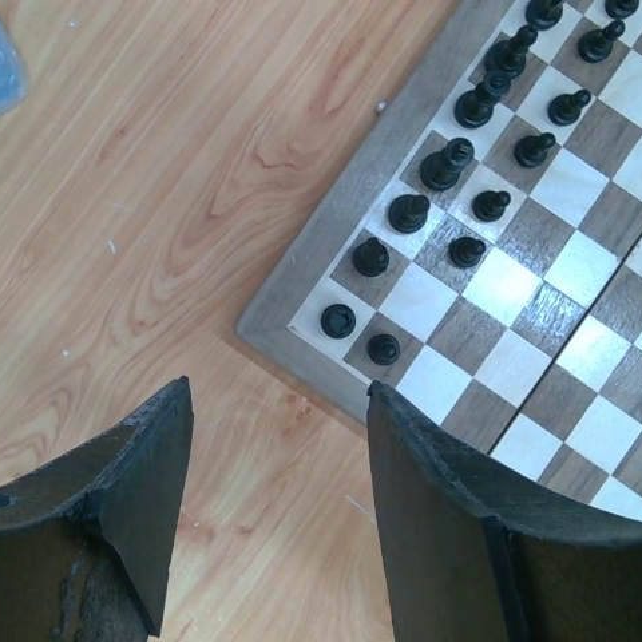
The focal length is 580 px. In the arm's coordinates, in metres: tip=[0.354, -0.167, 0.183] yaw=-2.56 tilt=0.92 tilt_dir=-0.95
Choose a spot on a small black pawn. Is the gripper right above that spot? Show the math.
Small black pawn: at (567, 106)
Spot straight below the gripper: (292, 369)
Gap right in the picture ≈ 0.135 m
Gap up in the picture ≈ 0.132 m
Picture right, in the arm's axes = (cos(yaw), sin(yaw)) = (cos(-2.56), sin(-2.56)) = (-0.836, -0.549)
Picture up, in the arm's axes = (-sin(yaw), cos(yaw)) = (0.549, -0.836)
Move = gap right * picture right + gap up * picture up = 0.135 * (-0.836, -0.549) + 0.132 * (0.549, -0.836) = (-0.040, -0.184) m
New position = tip + move = (0.354, -0.167) + (-0.040, -0.184) = (0.314, -0.351) m
Distance to move = sqrt((-0.040)^2 + (-0.184)^2) = 0.188 m
Lined up (within 0.02 m)? 0.188 >= 0.02, so no
